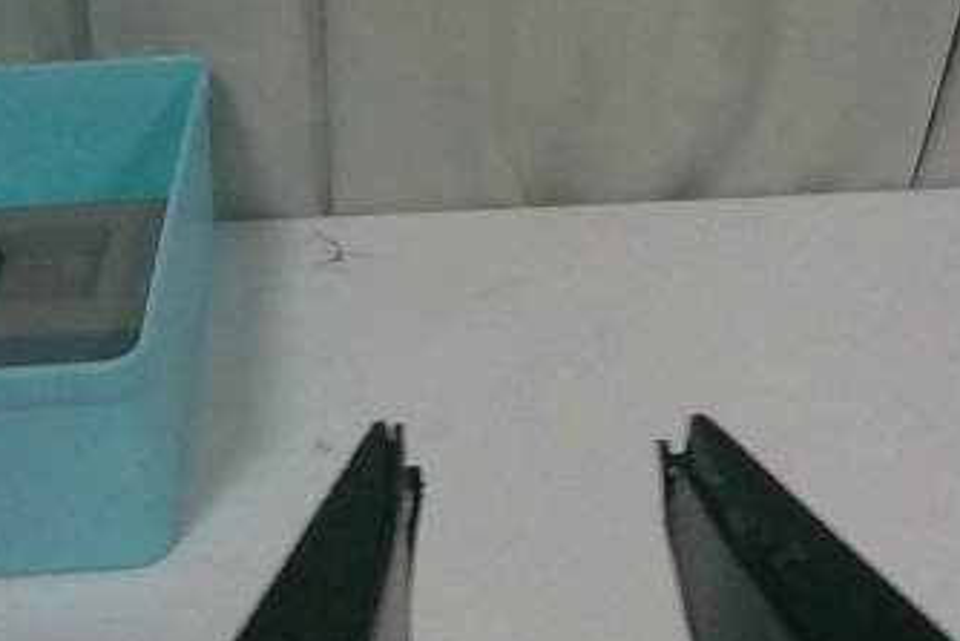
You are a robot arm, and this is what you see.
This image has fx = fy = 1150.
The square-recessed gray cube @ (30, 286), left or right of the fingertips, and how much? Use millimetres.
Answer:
The lateral move that lines the hand up with the square-recessed gray cube @ (30, 286) is 153 mm left.
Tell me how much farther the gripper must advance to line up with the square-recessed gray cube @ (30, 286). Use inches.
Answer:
Only counting the approach direction, the square-recessed gray cube @ (30, 286) is forward of the fingertip plane by 11.4 in.
